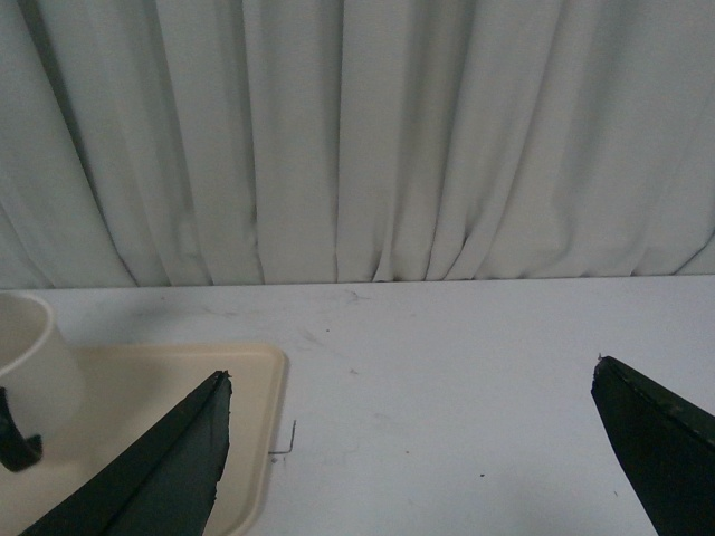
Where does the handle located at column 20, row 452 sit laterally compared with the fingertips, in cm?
Left: 22.3 cm
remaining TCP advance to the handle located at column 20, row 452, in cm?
10.9 cm
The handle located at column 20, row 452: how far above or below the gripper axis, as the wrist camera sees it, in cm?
Down: 17.0 cm
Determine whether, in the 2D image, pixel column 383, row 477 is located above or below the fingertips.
Below
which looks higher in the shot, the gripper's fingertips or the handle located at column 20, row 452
The gripper's fingertips
